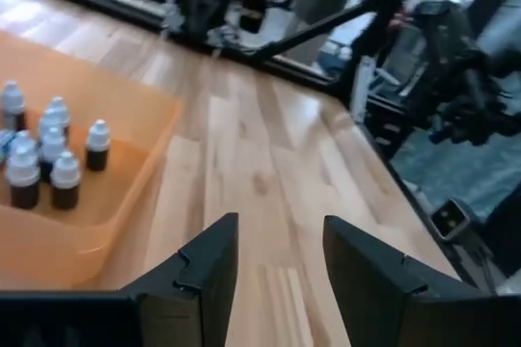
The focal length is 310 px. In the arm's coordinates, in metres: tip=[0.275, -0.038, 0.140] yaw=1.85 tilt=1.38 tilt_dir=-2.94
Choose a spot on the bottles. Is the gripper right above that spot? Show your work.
Bottles: at (22, 172)
Where the gripper would land: below the picture
Error right in the picture ≈ -0.147 m
Error up in the picture ≈ 0.096 m
Picture right, in the arm's axes = (cos(yaw), sin(yaw)) = (cos(1.85), sin(1.85)) = (-0.276, 0.961)
Picture up, in the arm's axes = (-sin(yaw), cos(yaw)) = (-0.961, -0.276)
Move = error right · picture right + error up · picture up = -0.147 · (-0.276, 0.961) + 0.096 · (-0.961, -0.276) = (-0.052, -0.168) m
Target = tip + move = (0.275, -0.038) + (-0.052, -0.168) = (0.223, -0.206) m
Distance to move = √((-0.052)² + (-0.168)²) = 0.176 m
Lined up (within 0.02 m)? 0.176 ≥ 0.02, so no
